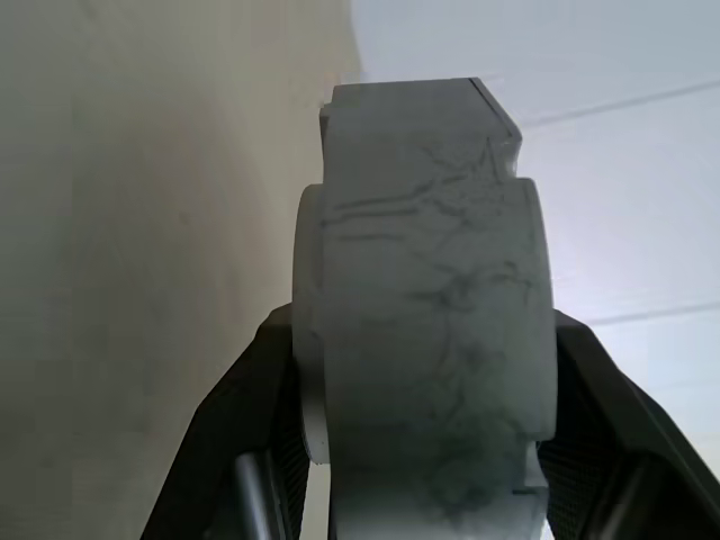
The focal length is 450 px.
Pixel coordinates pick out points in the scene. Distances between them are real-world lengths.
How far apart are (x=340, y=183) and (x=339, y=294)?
19mm

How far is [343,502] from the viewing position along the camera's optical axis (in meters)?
0.060

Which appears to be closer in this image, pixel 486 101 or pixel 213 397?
pixel 213 397

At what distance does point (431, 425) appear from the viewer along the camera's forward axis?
58 mm

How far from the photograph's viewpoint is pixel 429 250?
2.51 inches

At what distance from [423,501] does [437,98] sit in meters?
0.071

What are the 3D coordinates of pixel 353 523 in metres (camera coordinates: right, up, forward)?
(-0.001, -0.036, 0.062)

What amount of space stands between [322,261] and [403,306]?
1.3 centimetres

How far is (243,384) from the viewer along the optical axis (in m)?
0.065

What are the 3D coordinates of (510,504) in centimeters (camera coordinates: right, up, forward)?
(2.1, -3.3, 6.1)

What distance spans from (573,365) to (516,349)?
12 mm

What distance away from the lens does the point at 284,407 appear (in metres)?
0.062

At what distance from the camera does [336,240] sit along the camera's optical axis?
0.065 m

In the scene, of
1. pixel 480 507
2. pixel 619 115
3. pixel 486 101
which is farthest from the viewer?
pixel 619 115

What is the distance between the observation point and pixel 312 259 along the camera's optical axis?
6.8 centimetres

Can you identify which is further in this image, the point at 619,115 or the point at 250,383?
the point at 619,115

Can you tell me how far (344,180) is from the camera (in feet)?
0.231

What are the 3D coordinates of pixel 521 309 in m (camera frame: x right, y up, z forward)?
(0.022, -0.005, 0.062)

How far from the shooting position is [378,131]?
0.255 feet

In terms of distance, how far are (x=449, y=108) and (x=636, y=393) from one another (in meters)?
0.057

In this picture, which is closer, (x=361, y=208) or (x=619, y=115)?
(x=361, y=208)

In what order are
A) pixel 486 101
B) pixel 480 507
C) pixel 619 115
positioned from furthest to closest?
1. pixel 619 115
2. pixel 486 101
3. pixel 480 507
